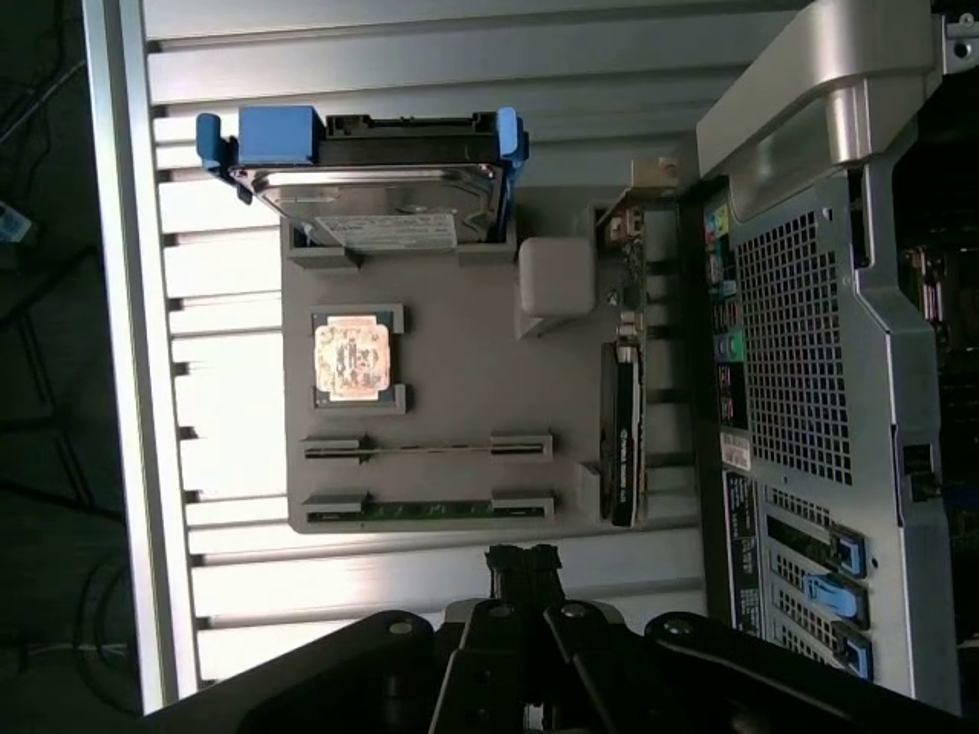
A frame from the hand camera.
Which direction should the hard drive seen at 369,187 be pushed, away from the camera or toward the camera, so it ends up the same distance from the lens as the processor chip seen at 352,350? Away from the camera
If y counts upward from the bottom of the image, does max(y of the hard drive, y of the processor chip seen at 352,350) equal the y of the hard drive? Yes
